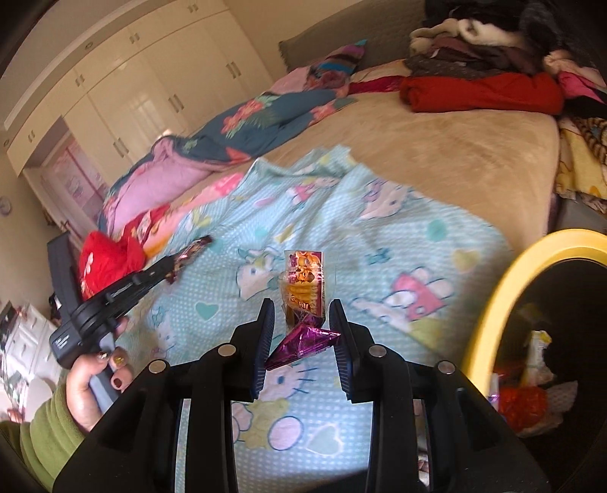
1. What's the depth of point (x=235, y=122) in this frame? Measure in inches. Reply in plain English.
The range from the camera to point (x=235, y=122) is 33.8 in.
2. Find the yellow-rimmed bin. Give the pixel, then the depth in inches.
(x=489, y=303), 4.7 in
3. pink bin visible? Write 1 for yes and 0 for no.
0
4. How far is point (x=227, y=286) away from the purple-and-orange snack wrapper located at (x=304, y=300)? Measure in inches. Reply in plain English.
The distance from point (x=227, y=286) to the purple-and-orange snack wrapper located at (x=304, y=300) is 8.6 in.
